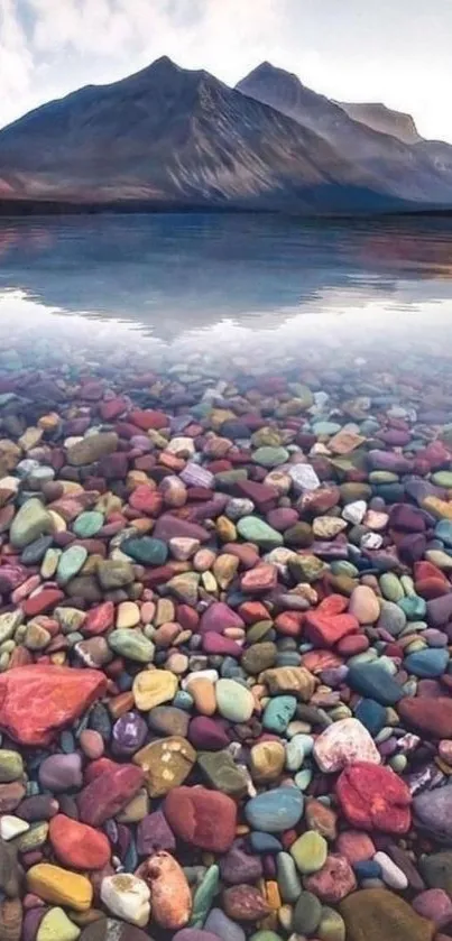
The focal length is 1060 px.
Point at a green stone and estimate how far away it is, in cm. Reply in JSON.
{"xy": [204, 896], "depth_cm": 125.8}
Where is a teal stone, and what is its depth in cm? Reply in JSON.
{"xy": [275, 810], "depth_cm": 133.6}
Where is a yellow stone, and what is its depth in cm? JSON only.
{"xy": [60, 886], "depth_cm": 125.1}
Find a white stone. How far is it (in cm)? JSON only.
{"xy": [344, 746], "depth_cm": 140.4}
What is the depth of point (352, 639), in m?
1.580
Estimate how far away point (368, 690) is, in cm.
149.5
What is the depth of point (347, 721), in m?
1.438
